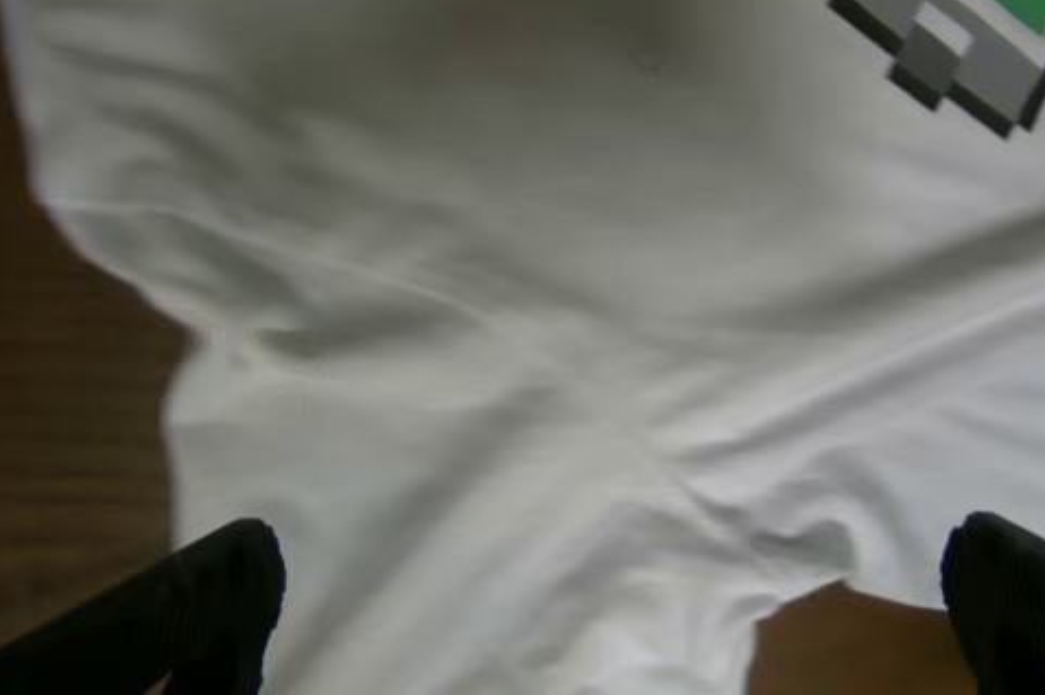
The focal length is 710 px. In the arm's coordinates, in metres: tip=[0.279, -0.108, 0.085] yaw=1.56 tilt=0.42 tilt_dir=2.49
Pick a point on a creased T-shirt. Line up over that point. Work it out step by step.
Creased T-shirt: pixel (720, 239)
Going straight down, the gripper lands at: (517, 385)
Offset right in the image: about 0.056 m
Offset up in the image: about 0.039 m
Image right, in the arm's axes = (cos(yaw), sin(yaw)) = (cos(1.56), sin(1.56)) = (0.011, 1.000)
Image up, in the arm's axes = (-sin(yaw), cos(yaw)) = (-1.000, 0.011)
Move = offset right * image right + offset up * image up = 0.056 * (0.011, 1.000) + 0.039 * (-1.000, 0.011) = (-0.038, 0.056) m
Goal = tip + move = (0.279, -0.108) + (-0.038, 0.056) = (0.241, -0.052) m
Length of the move = sqrt((-0.038)^2 + 0.056^2) = 0.068 m
Already lined up (within 0.02 m)? 0.068 >= 0.02, so no
